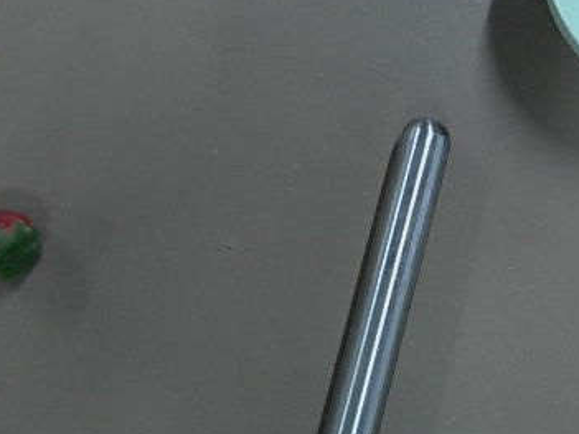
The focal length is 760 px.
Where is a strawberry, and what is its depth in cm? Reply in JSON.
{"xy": [0, 243], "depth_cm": 33.9}
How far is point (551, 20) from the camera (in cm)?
38.4
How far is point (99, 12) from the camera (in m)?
0.379
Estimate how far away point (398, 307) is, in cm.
34.9
